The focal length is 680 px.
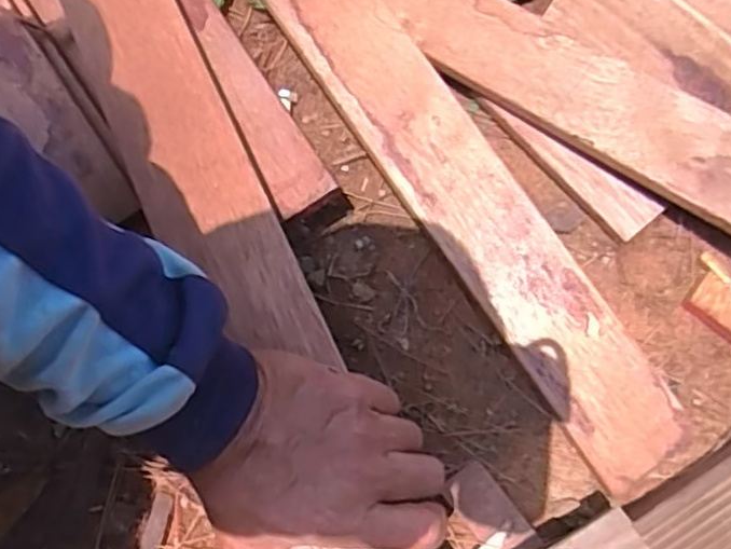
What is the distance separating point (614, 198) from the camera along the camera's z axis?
435 millimetres

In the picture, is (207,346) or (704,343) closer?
(207,346)

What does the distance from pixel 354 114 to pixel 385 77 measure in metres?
0.032

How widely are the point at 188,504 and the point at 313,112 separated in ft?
0.878

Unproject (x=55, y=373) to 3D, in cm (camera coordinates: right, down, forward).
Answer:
(-11.1, 3.6, 24.3)

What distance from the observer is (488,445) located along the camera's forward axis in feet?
1.315

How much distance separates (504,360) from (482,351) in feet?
0.047

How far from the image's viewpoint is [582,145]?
1.400ft

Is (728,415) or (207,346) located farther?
(728,415)

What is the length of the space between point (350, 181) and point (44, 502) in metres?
0.272

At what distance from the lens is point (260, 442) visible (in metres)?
0.300

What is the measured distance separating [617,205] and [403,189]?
0.137 metres

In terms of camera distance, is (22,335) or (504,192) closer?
(22,335)

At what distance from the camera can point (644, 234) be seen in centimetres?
43.4

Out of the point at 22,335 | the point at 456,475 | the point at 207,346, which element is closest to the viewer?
the point at 22,335

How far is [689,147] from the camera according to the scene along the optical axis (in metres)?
0.413

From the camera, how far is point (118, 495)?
0.392 meters

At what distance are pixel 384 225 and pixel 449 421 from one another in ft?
0.436

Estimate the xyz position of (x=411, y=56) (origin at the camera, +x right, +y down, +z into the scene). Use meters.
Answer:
(0.030, -0.139, 0.442)

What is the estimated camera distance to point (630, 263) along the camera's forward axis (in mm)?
431

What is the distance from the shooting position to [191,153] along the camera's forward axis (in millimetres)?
396

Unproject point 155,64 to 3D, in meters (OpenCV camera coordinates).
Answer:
(-0.126, -0.126, 0.416)

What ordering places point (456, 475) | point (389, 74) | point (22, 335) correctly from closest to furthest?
1. point (22, 335)
2. point (456, 475)
3. point (389, 74)
